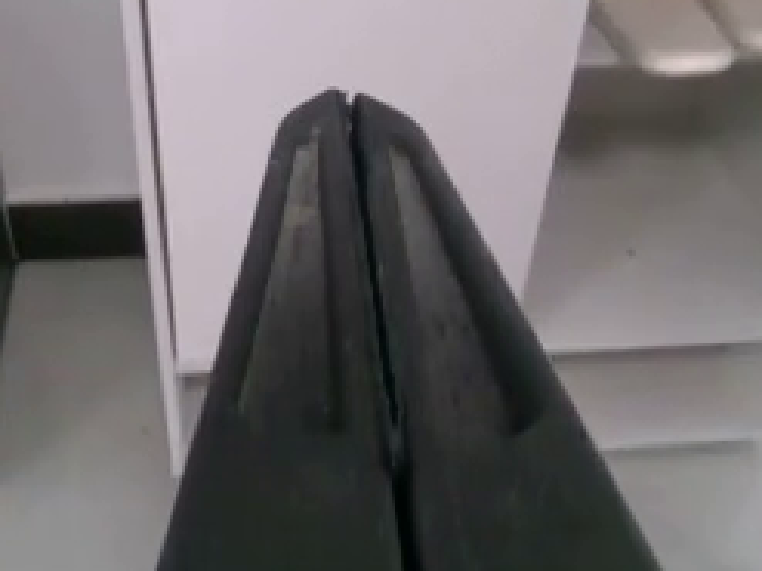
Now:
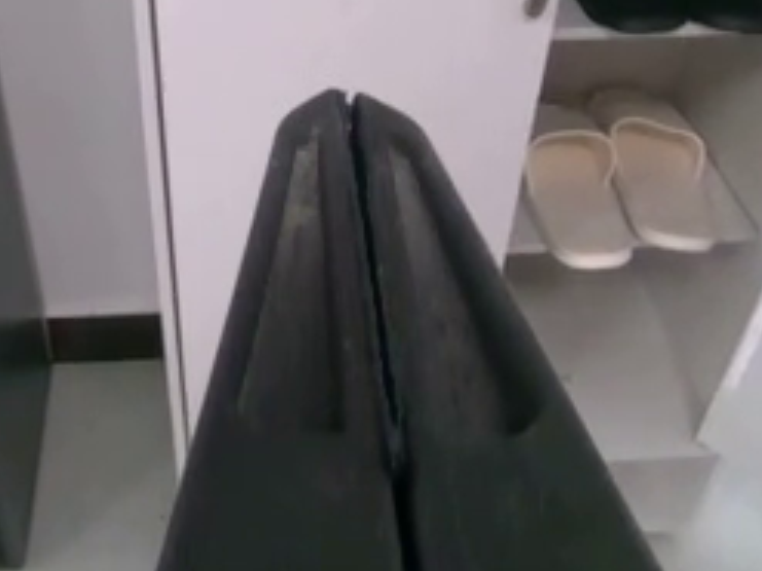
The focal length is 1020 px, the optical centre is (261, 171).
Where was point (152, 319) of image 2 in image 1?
[132, 206]
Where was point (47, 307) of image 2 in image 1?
[8, 191]
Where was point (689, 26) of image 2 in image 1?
out of view
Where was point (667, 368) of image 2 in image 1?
[755, 240]
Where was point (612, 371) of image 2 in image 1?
[688, 244]
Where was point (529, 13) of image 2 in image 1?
out of view
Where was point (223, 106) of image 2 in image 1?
out of view
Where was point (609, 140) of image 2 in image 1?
out of view
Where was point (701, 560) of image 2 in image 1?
out of view
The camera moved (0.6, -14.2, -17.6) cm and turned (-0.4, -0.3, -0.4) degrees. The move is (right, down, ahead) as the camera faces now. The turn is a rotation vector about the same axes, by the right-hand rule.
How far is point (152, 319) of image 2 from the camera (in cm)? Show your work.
Same point in image 1: (132, 206)
Lens distortion: small
Without the rotation = (132, 206) rotated by (0.4, 0.3, 0.4) degrees = (137, 198)
Shift in y = 198 − 319 = -121 px
Pixels from centre = 198 − 171 = 27 px
Depth = (focal length × move down − pixels from centre × move ahead) / shift = (1020 × (-14.2) − 27 × (-17.6)) / (-121) = (-14484 − (-475.2)) / (-121) = -14008.8 / (-121) = 115.8 cm
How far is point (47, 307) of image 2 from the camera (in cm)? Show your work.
Same point in image 1: (8, 191)
Lens distortion: small
Without the rotation = (8, 191) rotated by (0.4, 0.3, 0.4) degrees = (14, 182)
Shift in y = 182 − 307 = -125 px
Pixels from centre = 182 − 171 = 11 px
Depth = (focal length × move down − pixels from centre × move ahead) / shift = (1020 × (-14.2) − 11 × (-17.6)) / (-125) = (-14484 − (-193.6)) / (-125) = -14290.4 / (-125) = 114.3 cm
